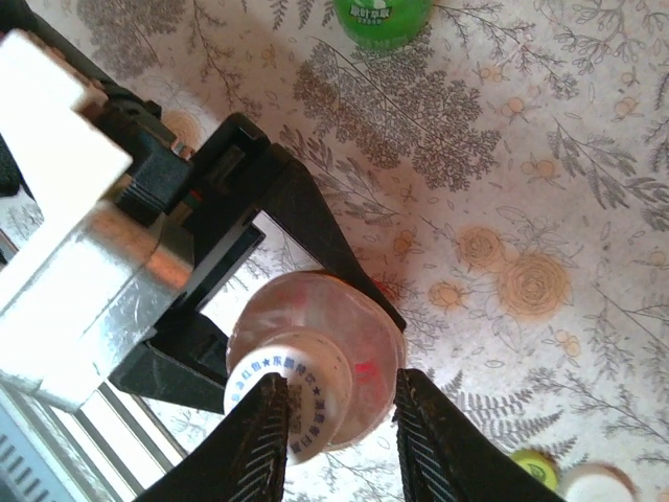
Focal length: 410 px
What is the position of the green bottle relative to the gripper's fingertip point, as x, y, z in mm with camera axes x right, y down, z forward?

(26, -176, 158)

